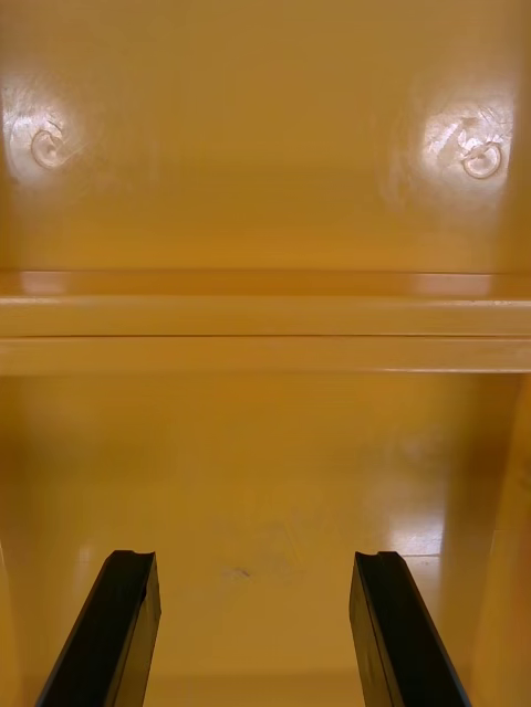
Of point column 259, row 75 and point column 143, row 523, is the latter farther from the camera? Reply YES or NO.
YES
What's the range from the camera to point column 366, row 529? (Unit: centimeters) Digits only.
26.4
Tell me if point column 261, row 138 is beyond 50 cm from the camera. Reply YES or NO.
NO
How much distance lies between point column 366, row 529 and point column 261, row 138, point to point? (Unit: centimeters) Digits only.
22.7
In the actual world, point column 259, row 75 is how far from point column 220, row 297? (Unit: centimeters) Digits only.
11.5
